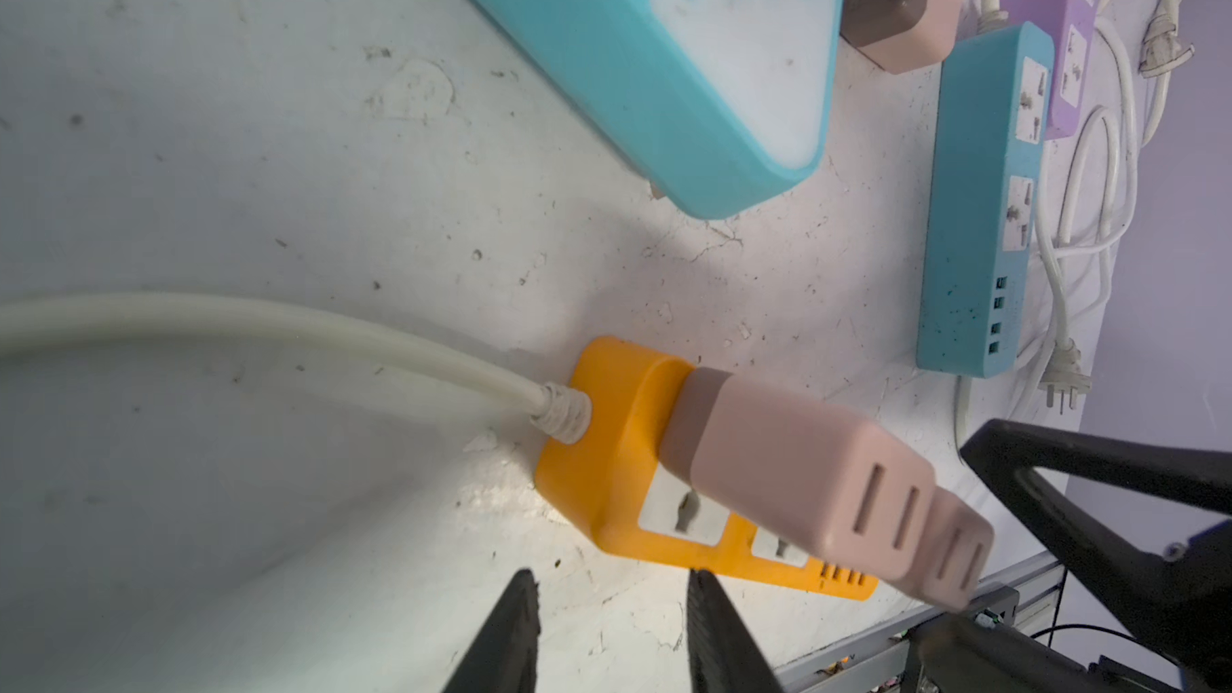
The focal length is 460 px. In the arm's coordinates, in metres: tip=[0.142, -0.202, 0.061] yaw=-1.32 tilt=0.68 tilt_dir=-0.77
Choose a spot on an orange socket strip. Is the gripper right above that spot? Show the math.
Orange socket strip: at (592, 475)
Spot straight below the gripper: (527, 509)
Gap right in the image ≈ 0.005 m
Gap up in the image ≈ 0.017 m
Image right, in the arm's axes = (cos(yaw), sin(yaw)) = (cos(-1.32), sin(-1.32)) = (0.248, -0.969)
Image up, in the arm's axes = (-sin(yaw), cos(yaw)) = (0.969, 0.248)
Move = gap right * image right + gap up * image up = 0.005 * (0.248, -0.969) + 0.017 * (0.969, 0.248) = (0.018, -0.001) m
Target = tip + move = (0.142, -0.202) + (0.018, -0.001) = (0.160, -0.203) m
Length of the move = sqrt(0.018^2 + (-0.001)^2) = 0.018 m
Lined up (within 0.02 m)? 0.018 < 0.02, so yes
